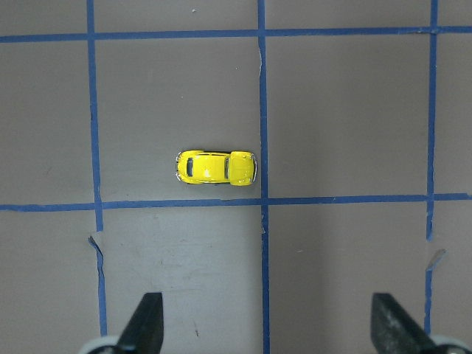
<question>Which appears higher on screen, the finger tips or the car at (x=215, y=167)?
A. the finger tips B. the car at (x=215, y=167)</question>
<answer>B</answer>
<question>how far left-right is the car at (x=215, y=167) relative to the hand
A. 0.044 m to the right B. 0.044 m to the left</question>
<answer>B</answer>
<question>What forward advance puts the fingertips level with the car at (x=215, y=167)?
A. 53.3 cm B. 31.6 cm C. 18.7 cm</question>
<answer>B</answer>
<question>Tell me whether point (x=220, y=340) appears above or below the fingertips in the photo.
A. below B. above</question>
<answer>A</answer>
